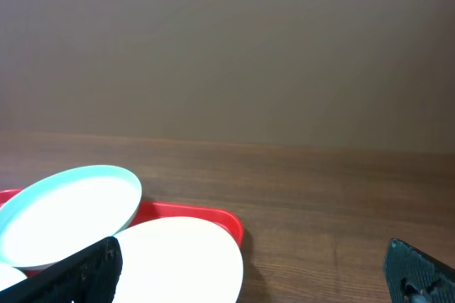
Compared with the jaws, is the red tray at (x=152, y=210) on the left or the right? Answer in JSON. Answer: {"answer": "left"}
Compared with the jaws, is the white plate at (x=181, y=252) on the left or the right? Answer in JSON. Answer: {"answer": "left"}
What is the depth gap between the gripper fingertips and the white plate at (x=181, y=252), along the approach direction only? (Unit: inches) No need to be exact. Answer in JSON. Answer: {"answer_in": 7}
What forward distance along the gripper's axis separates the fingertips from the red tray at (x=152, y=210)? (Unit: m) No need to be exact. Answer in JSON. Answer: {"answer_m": 0.25}
